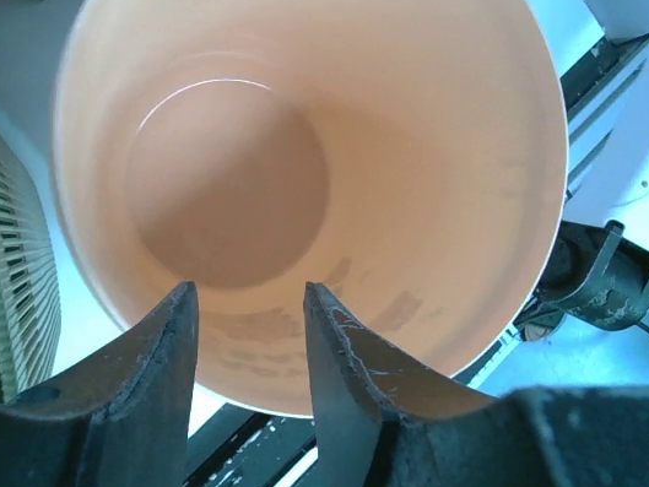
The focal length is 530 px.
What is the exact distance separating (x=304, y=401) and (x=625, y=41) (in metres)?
0.61

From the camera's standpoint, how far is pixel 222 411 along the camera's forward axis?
460 millimetres

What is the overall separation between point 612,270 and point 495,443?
0.43 meters

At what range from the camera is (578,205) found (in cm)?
44.8

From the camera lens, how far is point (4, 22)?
1.257 ft

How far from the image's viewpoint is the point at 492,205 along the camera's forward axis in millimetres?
302

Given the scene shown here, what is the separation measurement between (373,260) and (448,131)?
9.8 cm

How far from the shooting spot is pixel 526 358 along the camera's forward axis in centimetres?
57.3

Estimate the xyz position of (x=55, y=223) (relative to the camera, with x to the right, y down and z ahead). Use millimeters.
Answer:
(-219, -16, 404)

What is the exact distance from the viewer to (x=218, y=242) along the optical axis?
0.44 metres

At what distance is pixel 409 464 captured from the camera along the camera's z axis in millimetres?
56

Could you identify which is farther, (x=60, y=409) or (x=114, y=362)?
(x=114, y=362)

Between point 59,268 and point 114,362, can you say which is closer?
point 114,362

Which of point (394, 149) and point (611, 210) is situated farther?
point (611, 210)

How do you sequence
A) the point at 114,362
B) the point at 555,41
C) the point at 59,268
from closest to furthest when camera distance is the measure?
the point at 114,362 → the point at 59,268 → the point at 555,41

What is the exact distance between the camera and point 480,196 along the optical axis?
30.9cm

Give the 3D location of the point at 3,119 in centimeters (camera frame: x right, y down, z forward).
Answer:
(-25.5, -9.8, 38.5)

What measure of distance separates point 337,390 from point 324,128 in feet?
1.15

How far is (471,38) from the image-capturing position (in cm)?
28.4

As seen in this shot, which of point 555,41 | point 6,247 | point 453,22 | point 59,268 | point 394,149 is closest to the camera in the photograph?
point 6,247

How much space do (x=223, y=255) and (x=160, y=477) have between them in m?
0.36

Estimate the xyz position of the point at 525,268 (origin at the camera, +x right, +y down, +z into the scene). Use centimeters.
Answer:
(9.8, 1.2, 27.5)

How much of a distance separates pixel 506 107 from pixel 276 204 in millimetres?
213
